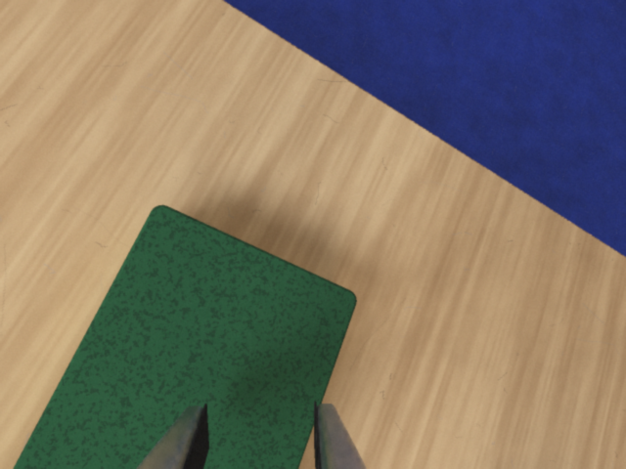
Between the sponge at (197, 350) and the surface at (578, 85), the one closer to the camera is the sponge at (197, 350).
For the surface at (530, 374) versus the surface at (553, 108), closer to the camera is the surface at (530, 374).
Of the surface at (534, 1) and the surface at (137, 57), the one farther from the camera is the surface at (534, 1).
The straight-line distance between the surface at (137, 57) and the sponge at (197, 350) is 12.0 cm.
